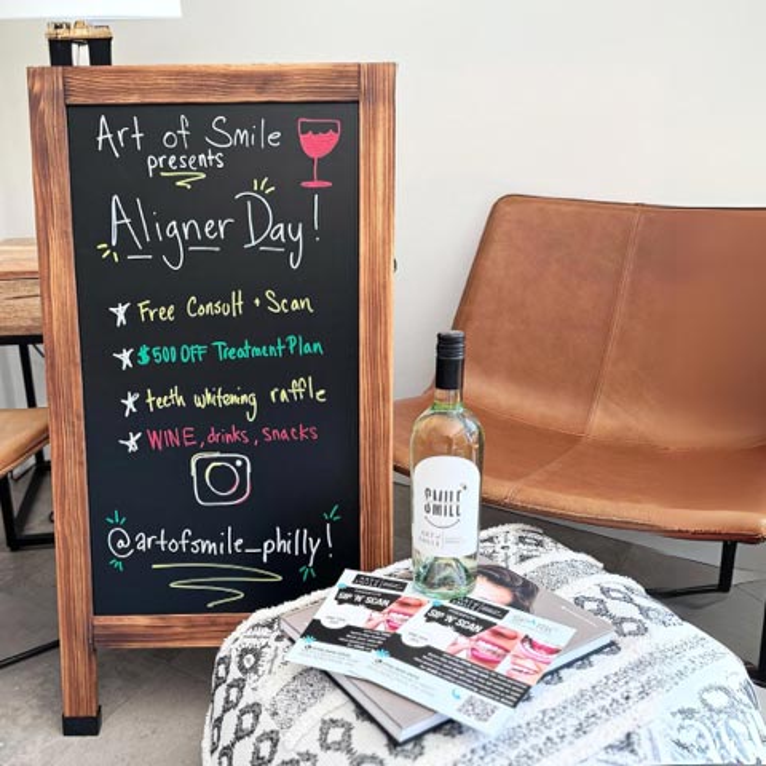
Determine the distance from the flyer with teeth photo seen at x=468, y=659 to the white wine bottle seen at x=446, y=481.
Around 0.21 metres, point to point.
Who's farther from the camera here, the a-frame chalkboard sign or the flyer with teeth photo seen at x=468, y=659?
The a-frame chalkboard sign is further.
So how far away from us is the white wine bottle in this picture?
1.60 metres, roughly.
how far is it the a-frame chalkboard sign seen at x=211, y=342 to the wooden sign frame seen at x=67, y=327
Straight line: 0.19 metres.
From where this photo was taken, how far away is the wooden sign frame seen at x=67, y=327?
That's 1.84 metres.
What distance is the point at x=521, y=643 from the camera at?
Close to 1.55 metres.
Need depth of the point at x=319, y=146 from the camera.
1.81 metres or so.
